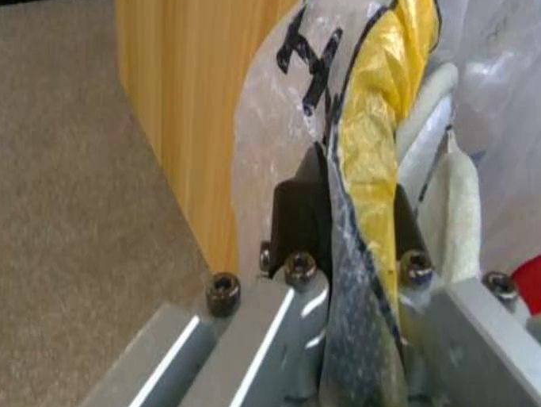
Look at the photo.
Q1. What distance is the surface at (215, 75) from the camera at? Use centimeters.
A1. 43.6 cm.

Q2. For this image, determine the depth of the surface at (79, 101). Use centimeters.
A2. 66.8 cm.

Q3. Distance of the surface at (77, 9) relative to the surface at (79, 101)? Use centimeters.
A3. 23.4 cm.

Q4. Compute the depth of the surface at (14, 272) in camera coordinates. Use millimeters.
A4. 491 mm.

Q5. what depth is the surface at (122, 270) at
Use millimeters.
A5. 526 mm.

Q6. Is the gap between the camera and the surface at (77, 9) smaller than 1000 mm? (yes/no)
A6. Yes.

